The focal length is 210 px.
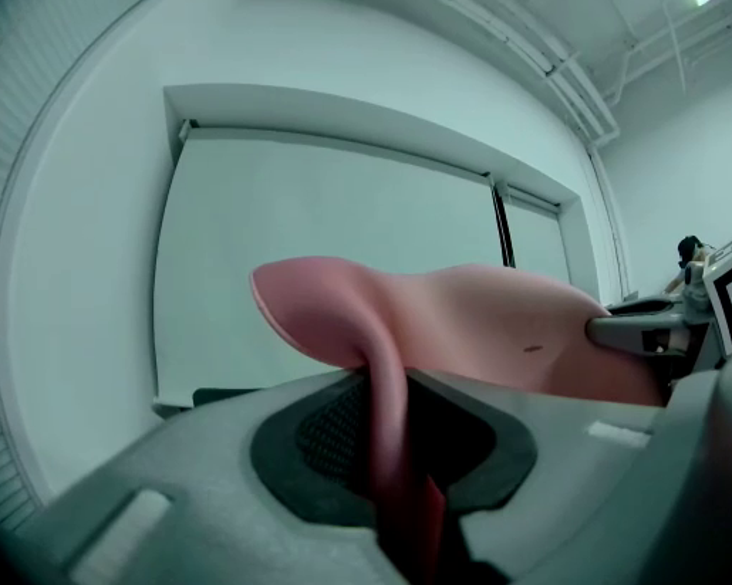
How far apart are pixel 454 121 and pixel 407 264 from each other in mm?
606

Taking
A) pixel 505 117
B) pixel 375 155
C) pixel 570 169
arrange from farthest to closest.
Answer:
pixel 570 169 → pixel 505 117 → pixel 375 155

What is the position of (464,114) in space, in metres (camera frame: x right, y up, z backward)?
(0.402, 0.745, -0.660)

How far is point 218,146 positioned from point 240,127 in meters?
0.108

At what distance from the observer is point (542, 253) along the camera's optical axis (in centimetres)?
103.4

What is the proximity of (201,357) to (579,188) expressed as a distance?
7.405ft

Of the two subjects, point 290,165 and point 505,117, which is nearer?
point 290,165

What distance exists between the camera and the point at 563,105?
3.409 feet

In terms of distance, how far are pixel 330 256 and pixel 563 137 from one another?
2.185 metres

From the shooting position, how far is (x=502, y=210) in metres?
0.939

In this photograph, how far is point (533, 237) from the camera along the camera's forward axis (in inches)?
40.06

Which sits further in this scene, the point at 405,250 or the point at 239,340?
the point at 405,250

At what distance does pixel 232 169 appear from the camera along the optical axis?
0.545 m

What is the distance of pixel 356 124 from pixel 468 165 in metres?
0.548

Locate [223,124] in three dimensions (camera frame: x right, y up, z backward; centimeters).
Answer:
(-50.1, 54.6, -53.2)

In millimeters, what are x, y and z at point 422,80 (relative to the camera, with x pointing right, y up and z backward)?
(217, 873, -613)

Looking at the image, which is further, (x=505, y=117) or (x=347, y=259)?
(x=505, y=117)

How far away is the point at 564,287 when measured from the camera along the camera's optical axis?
19.0 cm

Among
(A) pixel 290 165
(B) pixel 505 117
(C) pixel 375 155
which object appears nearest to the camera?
(A) pixel 290 165

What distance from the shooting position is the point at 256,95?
1.494ft

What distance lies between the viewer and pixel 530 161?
78.6 centimetres

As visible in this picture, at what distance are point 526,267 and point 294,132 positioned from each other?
1248 millimetres

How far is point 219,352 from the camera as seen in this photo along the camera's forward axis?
52.8cm
